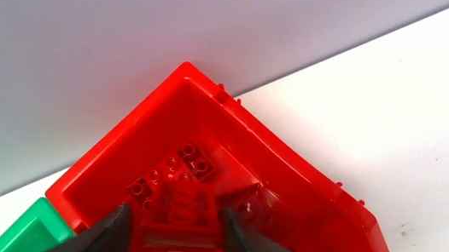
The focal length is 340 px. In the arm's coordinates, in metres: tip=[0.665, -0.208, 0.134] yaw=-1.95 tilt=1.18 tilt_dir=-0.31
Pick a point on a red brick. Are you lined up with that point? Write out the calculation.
Red brick: pixel (180, 205)
Where the gripper would land if it went straight down: (175, 212)
Gap right in the picture ≈ 0.001 m
Gap up in the picture ≈ 0.004 m
Picture right, in the arm's axes = (cos(yaw), sin(yaw)) = (cos(-1.95), sin(-1.95)) = (-0.370, -0.929)
Picture up, in the arm's axes = (-sin(yaw), cos(yaw)) = (0.929, -0.370)
Move = gap right × picture right + gap up × picture up = 0.001 × (-0.370, -0.929) + 0.004 × (0.929, -0.370) = (0.003, -0.002) m
New position = tip + move = (0.665, -0.208) + (0.003, -0.002) = (0.668, -0.210) m
Distance to move = √(0.003² + (-0.002)²) = 0.004 m
Lined up (within 0.02 m)? 0.004 < 0.02, so yes
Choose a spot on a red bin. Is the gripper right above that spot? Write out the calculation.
Red bin: pixel (293, 180)
Where the gripper would land if it went straight down: (175, 212)
Gap right in the picture ≈ 0.057 m
Gap up in the picture ≈ 0.025 m
Picture right, in the arm's axes = (cos(yaw), sin(yaw)) = (cos(-1.95), sin(-1.95)) = (-0.370, -0.929)
Picture up, in the arm's axes = (-sin(yaw), cos(yaw)) = (0.929, -0.370)
Move = gap right × picture right + gap up × picture up = 0.057 × (-0.370, -0.929) + 0.025 × (0.929, -0.370) = (0.002, -0.062) m
New position = tip + move = (0.665, -0.208) + (0.002, -0.062) = (0.667, -0.270) m
Distance to move = √(0.002² + (-0.062)²) = 0.062 m
Lined up (within 0.02 m)? 0.062 ≥ 0.02, so no
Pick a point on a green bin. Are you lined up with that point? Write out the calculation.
Green bin: pixel (16, 243)
Where the gripper would land if it went straight down: (175, 212)
Gap right in the picture ≈ -0.106 m
Gap up in the picture ≈ -0.011 m
Picture right, in the arm's axes = (cos(yaw), sin(yaw)) = (cos(-1.95), sin(-1.95)) = (-0.370, -0.929)
Picture up, in the arm's axes = (-sin(yaw), cos(yaw)) = (0.929, -0.370)
Move = gap right × picture right + gap up × picture up = -0.106 × (-0.370, -0.929) + (-0.011) × (0.929, -0.370) = (0.029, 0.103) m
New position = tip + move = (0.665, -0.208) + (0.029, 0.103) = (0.694, -0.105) m
Distance to move = √(0.029² + 0.103²) = 0.107 m
Lined up (within 0.02 m)? 0.107 ≥ 0.02, so no
